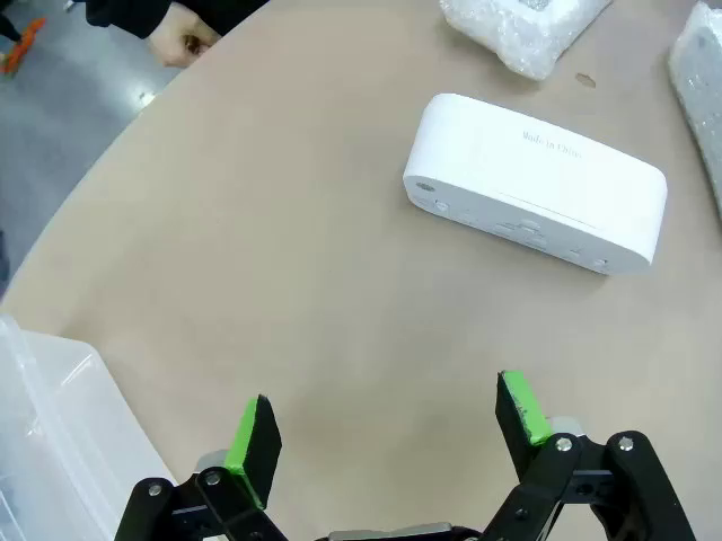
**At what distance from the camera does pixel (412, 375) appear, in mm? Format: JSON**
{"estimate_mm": 238}

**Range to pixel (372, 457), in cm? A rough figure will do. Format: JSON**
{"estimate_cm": 24}

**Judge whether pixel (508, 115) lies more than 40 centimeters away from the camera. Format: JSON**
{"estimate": false}

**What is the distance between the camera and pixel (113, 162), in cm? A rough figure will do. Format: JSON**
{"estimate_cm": 30}

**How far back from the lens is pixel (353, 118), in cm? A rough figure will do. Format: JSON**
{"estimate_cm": 26}

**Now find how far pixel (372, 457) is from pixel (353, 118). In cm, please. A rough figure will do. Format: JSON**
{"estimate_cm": 22}

